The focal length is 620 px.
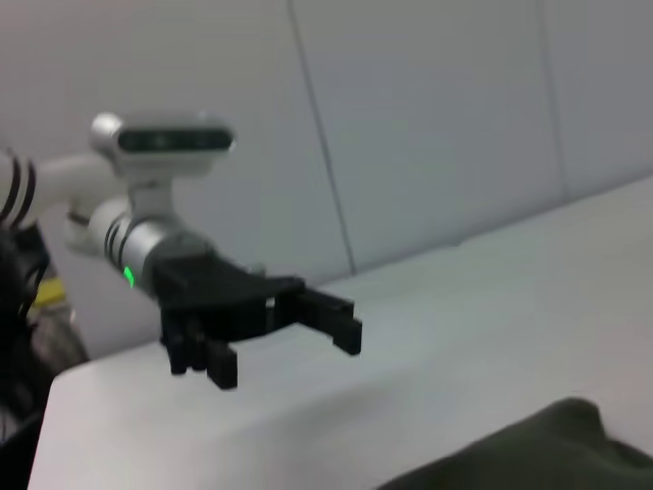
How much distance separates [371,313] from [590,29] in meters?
0.59

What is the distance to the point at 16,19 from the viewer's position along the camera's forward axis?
0.76m

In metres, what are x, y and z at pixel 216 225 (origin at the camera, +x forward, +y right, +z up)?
(0.891, -0.167, 0.031)

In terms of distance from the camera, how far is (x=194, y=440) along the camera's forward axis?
0.58 m

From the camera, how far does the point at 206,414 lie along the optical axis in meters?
0.62

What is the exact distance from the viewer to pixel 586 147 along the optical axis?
1.03 meters

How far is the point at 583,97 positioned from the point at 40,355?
62.10 inches

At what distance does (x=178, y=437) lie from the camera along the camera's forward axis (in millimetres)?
595

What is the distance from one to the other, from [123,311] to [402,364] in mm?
450

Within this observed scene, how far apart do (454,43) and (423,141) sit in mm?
149

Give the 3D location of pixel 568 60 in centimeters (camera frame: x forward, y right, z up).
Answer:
(98.3, 37.2, 29.3)

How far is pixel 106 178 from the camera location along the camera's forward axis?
1.832ft

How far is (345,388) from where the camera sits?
60.5 cm

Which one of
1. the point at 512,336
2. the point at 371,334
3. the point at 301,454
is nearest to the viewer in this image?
the point at 301,454

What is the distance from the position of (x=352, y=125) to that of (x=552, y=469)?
0.60 m

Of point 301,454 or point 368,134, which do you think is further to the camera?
point 368,134

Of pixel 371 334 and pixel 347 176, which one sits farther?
pixel 347 176

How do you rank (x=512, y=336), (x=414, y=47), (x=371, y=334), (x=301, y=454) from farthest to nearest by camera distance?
(x=414, y=47), (x=371, y=334), (x=512, y=336), (x=301, y=454)

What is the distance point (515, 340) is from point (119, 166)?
397mm

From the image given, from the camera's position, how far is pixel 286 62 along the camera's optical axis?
86.5cm

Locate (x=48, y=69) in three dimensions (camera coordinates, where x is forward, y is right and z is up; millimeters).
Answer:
(786, -357, 223)

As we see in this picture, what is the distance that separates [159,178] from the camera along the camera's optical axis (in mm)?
510
